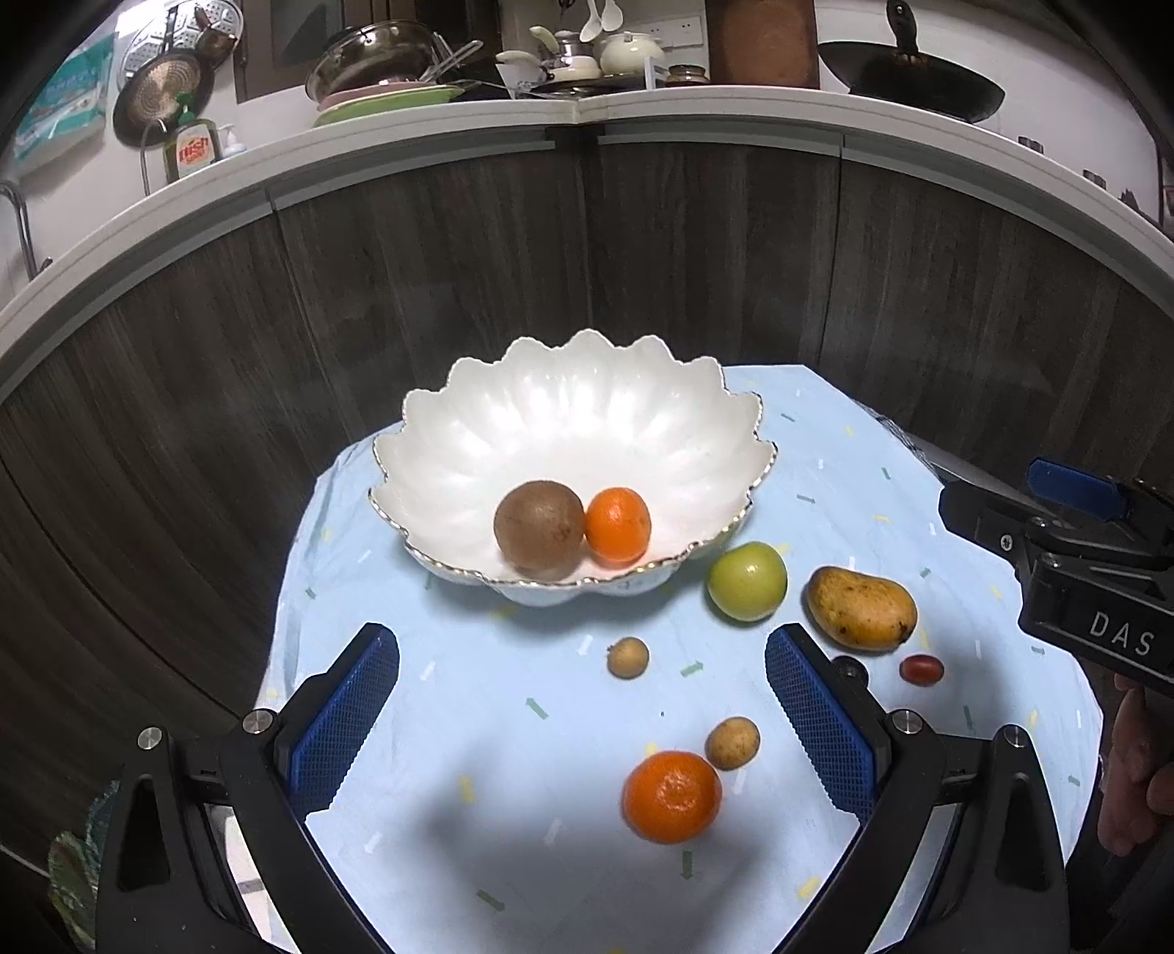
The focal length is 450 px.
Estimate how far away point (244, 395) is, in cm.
36.7
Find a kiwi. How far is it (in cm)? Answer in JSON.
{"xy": [540, 514], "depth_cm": 25.2}
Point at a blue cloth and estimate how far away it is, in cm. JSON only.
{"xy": [470, 829], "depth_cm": 17.6}
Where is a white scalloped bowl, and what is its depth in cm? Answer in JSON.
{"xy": [588, 415], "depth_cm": 40.6}
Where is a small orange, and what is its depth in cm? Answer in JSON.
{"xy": [674, 789], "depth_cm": 16.1}
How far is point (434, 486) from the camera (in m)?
0.334
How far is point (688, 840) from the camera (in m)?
0.166
